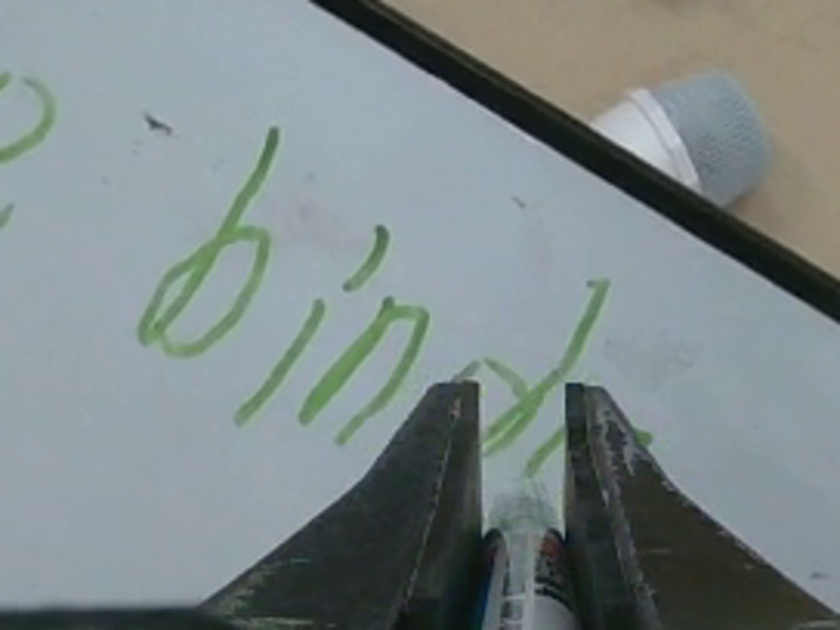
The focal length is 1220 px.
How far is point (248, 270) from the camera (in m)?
0.233
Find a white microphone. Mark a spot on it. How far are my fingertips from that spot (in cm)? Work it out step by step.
Where the fingertips would meet: at (528, 413), depth ≈ 14.9 cm
White microphone: at (693, 131), depth ≈ 37.3 cm
Ahead = object depth - fingertip depth = 37.3 - 14.9 = 22.4 cm
Right of the fingertips ≈ 4.8 cm
Down from the fingertips ≈ -6.0 cm
Straight-line distance = sqrt(ahead^2 + right^2 + down^2) = sqrt(22.4^2 + 4.8^2 + (-6.0)^2) = 23.7 cm
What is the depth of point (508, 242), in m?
0.227
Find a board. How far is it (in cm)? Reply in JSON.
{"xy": [41, 230], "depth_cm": 23.6}
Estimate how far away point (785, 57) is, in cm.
43.3
